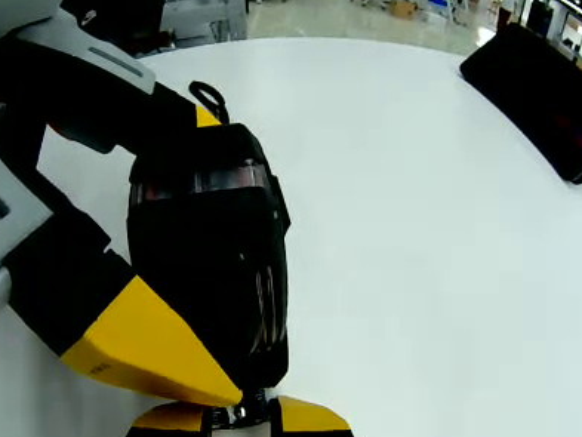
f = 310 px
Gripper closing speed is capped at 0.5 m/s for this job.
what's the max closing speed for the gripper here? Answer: The gripper closing speed is capped at 0.5 m/s.
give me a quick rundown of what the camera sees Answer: A black and yellow robotic gripper or arm covers the left side, over a large white surface with a curved-looking far edge. A dark black object sits at the upper right. Beyond the surface there's a shiny floor with some blurry clutter.
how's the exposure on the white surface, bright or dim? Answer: Very bright, nearly washed out
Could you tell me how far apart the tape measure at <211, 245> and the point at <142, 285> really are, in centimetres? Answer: 2.3
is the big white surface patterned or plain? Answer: Plain, no obvious pattern
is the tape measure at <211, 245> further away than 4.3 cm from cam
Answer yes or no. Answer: Yes.
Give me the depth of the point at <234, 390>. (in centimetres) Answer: 8.2
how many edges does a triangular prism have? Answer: Nine
